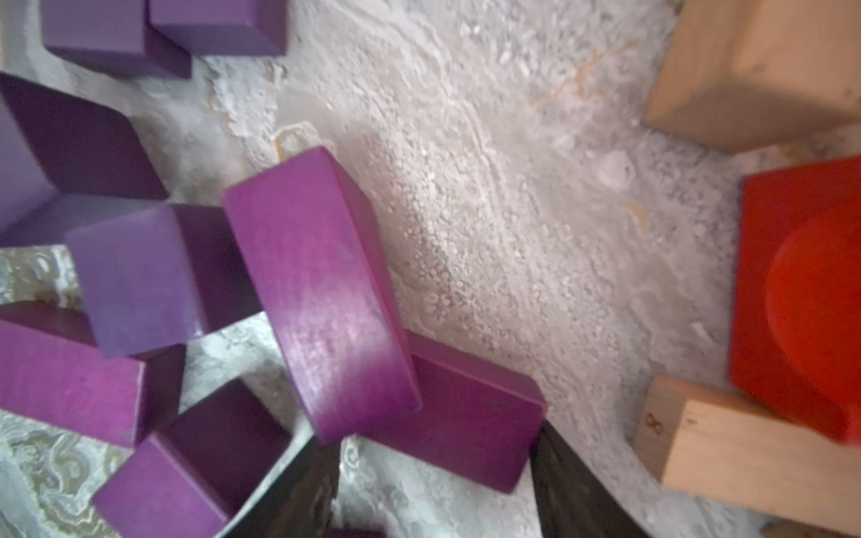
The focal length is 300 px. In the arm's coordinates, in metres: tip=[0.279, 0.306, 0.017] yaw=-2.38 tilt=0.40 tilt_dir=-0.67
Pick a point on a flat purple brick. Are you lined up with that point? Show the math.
Flat purple brick: at (466, 419)
Spot straight below the gripper: (432, 436)
Gap right in the image ~ 0.010 m
Gap up in the image ~ 0.011 m
Image right, in the arm's axes = (cos(yaw), sin(yaw)) = (cos(-2.38), sin(-2.38)) = (-0.724, -0.690)
Image up, in the arm's axes = (-sin(yaw), cos(yaw)) = (0.690, -0.724)
Move = gap right * image right + gap up * image up = 0.010 * (-0.724, -0.690) + 0.011 * (0.690, -0.724) = (0.000, -0.015) m
Goal = tip + move = (0.279, 0.306) + (0.000, -0.015) = (0.279, 0.291) m
Length of the move = sqrt(0.000**2 + (-0.015)**2) = 0.015 m
Lined up (within 0.02 m)? 0.015 < 0.02, so yes
